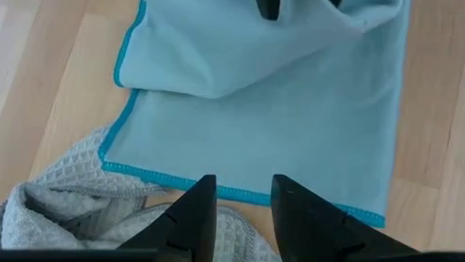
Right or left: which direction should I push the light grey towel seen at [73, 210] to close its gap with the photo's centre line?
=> right
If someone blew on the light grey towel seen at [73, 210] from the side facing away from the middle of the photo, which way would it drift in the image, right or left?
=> right
